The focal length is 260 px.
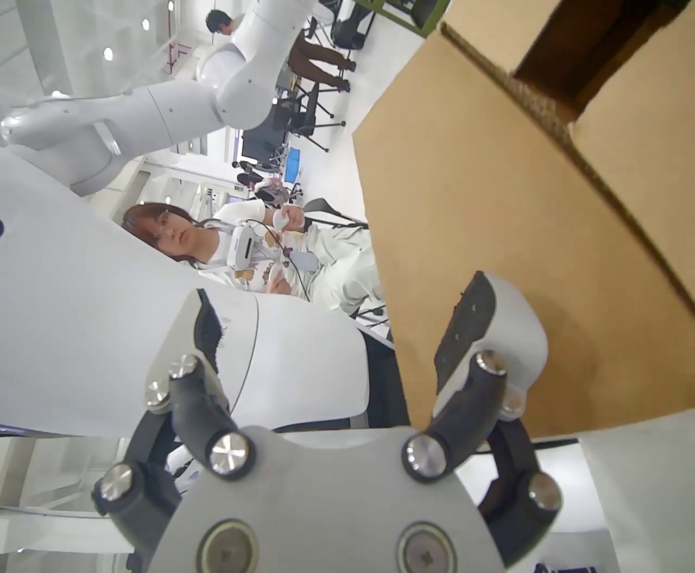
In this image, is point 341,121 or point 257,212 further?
point 341,121

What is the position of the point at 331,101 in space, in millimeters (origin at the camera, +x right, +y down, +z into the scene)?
(-112, -2418, 3424)

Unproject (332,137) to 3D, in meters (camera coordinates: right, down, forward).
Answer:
(-0.102, -1.833, 3.308)

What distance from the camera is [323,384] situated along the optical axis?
34.6 cm

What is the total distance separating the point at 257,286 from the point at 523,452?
1.018 m

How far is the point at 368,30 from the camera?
8.709 ft

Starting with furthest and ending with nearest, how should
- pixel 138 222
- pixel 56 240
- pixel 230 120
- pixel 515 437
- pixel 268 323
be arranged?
pixel 138 222 → pixel 230 120 → pixel 268 323 → pixel 56 240 → pixel 515 437

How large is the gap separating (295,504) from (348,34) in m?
3.634

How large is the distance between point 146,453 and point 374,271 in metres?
0.676

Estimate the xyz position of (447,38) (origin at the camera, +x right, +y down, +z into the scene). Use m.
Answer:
(0.089, -0.199, 0.197)

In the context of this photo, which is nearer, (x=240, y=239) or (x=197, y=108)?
(x=197, y=108)

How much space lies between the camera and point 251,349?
313mm

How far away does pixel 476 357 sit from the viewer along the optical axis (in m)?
0.073

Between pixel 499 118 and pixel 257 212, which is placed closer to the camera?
pixel 499 118

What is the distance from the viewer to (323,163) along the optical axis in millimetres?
3424

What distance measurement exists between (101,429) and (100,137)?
0.402m

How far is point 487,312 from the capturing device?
0.270 ft

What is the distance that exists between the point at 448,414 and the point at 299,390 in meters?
0.293

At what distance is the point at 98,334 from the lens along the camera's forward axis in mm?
233

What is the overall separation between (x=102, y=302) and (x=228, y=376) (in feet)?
0.478

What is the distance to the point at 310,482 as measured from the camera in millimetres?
53

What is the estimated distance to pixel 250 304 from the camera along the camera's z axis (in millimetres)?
351

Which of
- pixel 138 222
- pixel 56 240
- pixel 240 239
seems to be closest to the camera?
pixel 56 240
